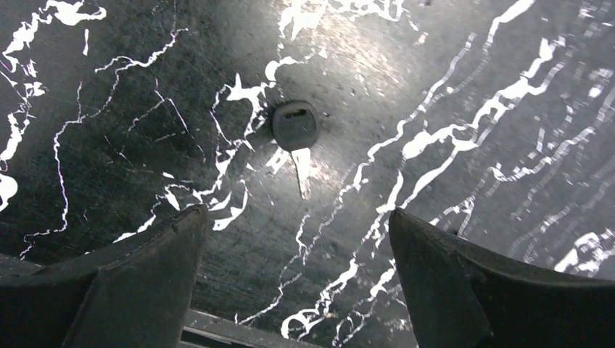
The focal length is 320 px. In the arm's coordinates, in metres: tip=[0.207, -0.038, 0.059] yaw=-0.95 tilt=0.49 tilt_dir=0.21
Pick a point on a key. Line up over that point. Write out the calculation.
Key: at (293, 122)
Spot straight below the gripper: (281, 174)
Error right in the picture ≈ 0.007 m
Error up in the picture ≈ 0.032 m
Picture right, in the arm's axes = (cos(yaw), sin(yaw)) = (cos(-0.95), sin(-0.95)) = (0.582, -0.813)
Picture up, in the arm's axes = (-sin(yaw), cos(yaw)) = (0.813, 0.582)
Move = error right * picture right + error up * picture up = 0.007 * (0.582, -0.813) + 0.032 * (0.813, 0.582) = (0.030, 0.013) m
Goal = tip + move = (0.207, -0.038) + (0.030, 0.013) = (0.237, -0.025) m
Length of the move = sqrt(0.030^2 + 0.013^2) = 0.033 m
Lined up before moving (within 0.02 m)? 0.033 >= 0.02, so no
